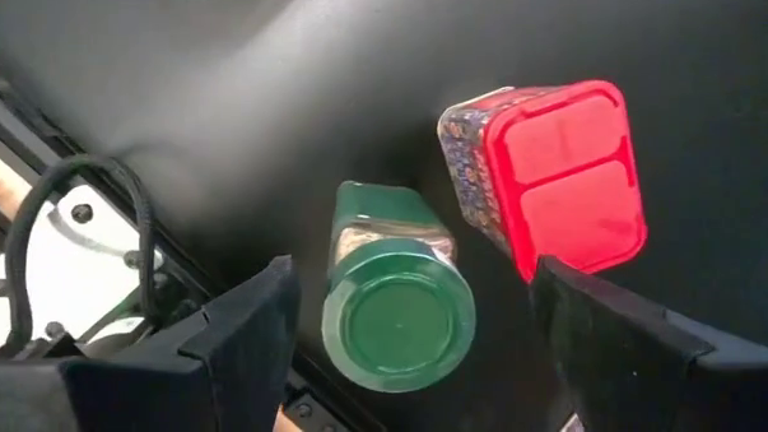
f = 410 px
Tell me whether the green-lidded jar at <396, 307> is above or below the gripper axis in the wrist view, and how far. 9 millimeters down
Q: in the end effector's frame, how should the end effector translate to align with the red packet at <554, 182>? 50 millimeters right; 15 millimeters up
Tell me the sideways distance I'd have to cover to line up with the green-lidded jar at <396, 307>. 5 millimeters left
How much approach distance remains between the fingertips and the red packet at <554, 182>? 39 millimeters
